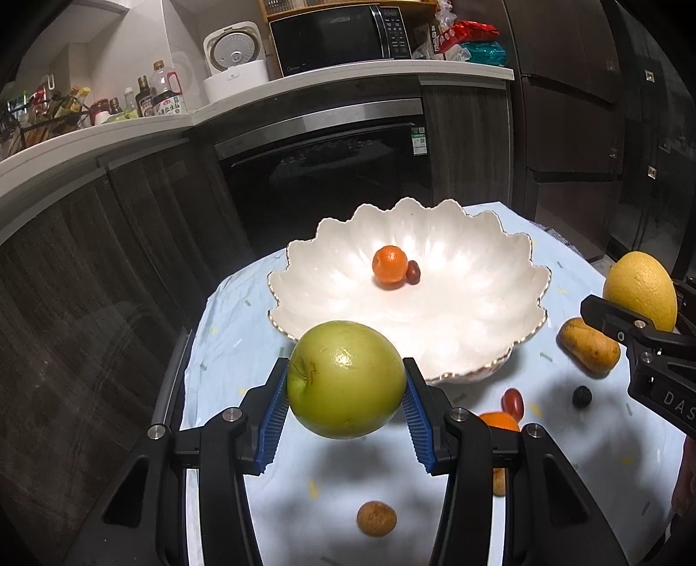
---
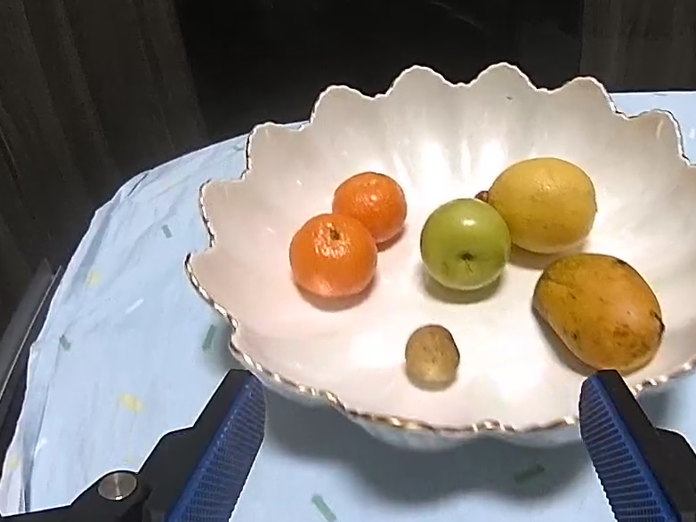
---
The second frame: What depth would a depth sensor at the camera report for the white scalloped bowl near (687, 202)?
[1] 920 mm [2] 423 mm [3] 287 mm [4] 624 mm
3
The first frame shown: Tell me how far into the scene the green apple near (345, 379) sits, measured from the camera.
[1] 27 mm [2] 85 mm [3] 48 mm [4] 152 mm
2
